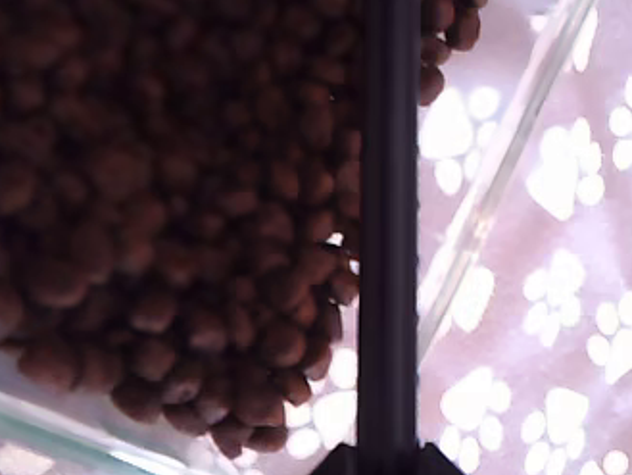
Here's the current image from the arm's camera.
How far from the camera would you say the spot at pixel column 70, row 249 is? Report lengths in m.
approx. 0.139 m
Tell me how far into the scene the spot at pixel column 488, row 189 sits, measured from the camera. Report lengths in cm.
approx. 25.7 cm
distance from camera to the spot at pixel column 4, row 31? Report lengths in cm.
approx. 13.4 cm
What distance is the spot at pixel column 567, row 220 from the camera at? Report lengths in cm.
approx. 27.7 cm
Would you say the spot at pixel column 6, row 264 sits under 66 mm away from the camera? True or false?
false
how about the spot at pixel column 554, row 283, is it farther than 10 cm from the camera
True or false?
true
